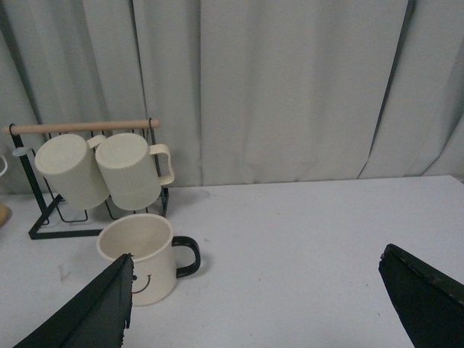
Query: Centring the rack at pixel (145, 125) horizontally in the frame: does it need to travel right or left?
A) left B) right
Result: B)
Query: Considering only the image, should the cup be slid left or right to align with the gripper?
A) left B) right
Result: B)
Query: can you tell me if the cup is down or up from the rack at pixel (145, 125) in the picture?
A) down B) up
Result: A)
